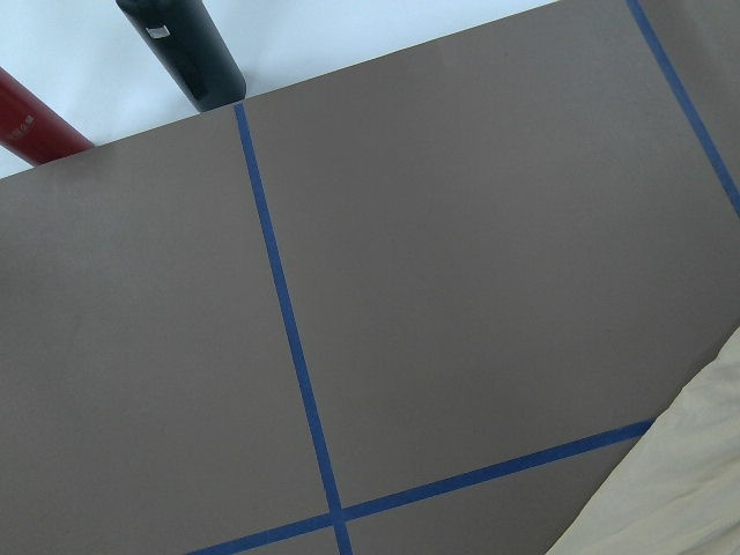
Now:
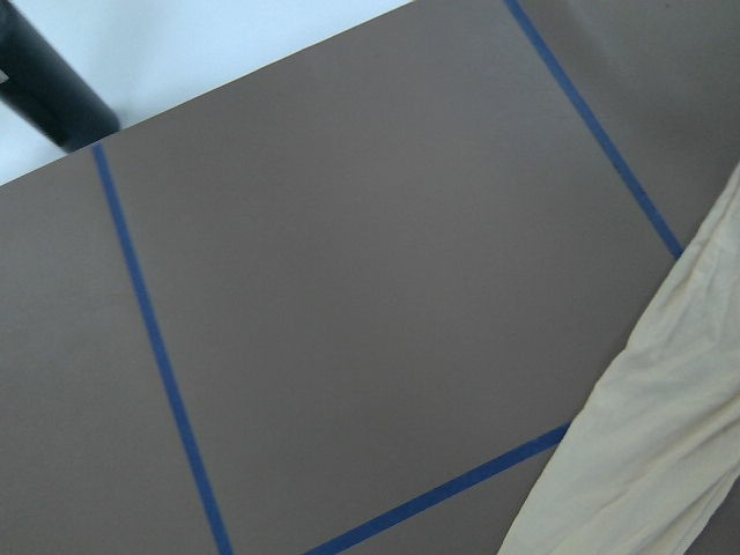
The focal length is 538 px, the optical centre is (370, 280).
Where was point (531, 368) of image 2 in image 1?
[623, 363]
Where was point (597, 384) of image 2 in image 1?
[684, 387]
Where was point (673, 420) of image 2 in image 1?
out of view
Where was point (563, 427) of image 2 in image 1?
[648, 421]
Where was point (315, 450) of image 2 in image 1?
[414, 408]
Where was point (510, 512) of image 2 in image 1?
[588, 490]
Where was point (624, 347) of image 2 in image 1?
[716, 357]
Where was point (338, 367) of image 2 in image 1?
[443, 337]
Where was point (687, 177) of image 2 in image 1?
out of view
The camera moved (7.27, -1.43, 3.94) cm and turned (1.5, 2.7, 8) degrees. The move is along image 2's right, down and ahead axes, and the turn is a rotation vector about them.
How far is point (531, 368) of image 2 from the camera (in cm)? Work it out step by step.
In image 1: (623, 363)
Lens distortion: small
With the camera's turn undone = (623, 363) rotated by (-1.5, -2.7, -8) degrees = (603, 342)
Shift in x = 603 − 531 = 72 px
Pixels from centre = 603 − 370 = 233 px
Depth = (focal length × move right − pixels from centre × move ahead) / shift = (538 × 7.27 − 233 × 3.94) / 72 = (3911.26 − 918.02) / 72 = 2993.24 / 72 = 41.6 cm
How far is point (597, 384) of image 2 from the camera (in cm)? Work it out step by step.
In image 1: (684, 387)
Lens distortion: small
With the camera's turn undone = (684, 387) rotated by (-1.5, -2.7, -8) degrees = (665, 357)
Shift in x = 665 − 597 = 68 px
Pixels from centre = 665 − 370 = 295 px
Depth = (focal length × move right − pixels from centre × move ahead) / shift = (538 × 7.27 − 295 × 3.94) / 68 = (3911.26 − 1162.3) / 68 = 2748.96 / 68 = 40.4 cm
